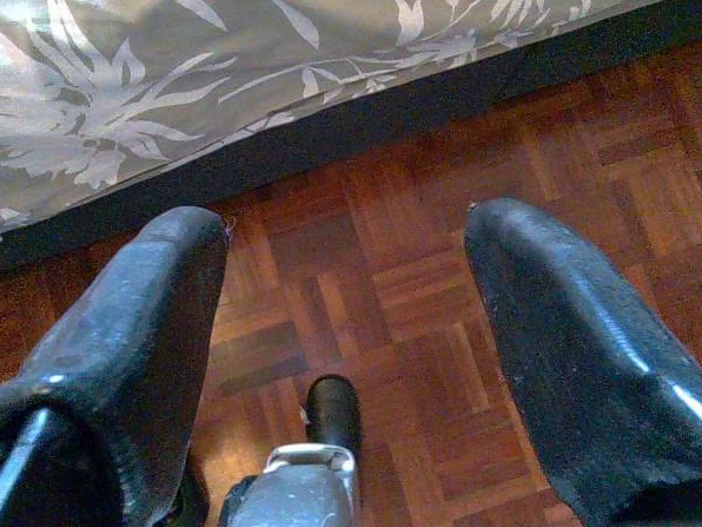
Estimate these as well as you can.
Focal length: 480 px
Distance between pixel x=167, y=482 and pixel x=269, y=238 please
Measure in centimeters. No need to be exact.
Answer: 64 cm.
Distance between pixel x=46, y=97 and pixel x=580, y=485 please
Measure in centimeters. No need to be exact.
Answer: 41 cm.
Distance between pixel x=50, y=117 and pixel x=501, y=12 please
Measure in centimeters. No need to be exact.
Answer: 39 cm.
is pixel x=46, y=97 further away than 70 cm from cam
True or false?
Answer: False.
Pixel x=67, y=190: how much farther than pixel x=50, y=117 in centimeters? No need to be exact.
Answer: 11 cm.
Report the depth value at pixel x=269, y=238. Measure in centimeters. No need to be exact.
Answer: 70 cm.
Camera-to-pixel x=580, y=485 range in centimeters? No need to be exact.
Answer: 7 cm.
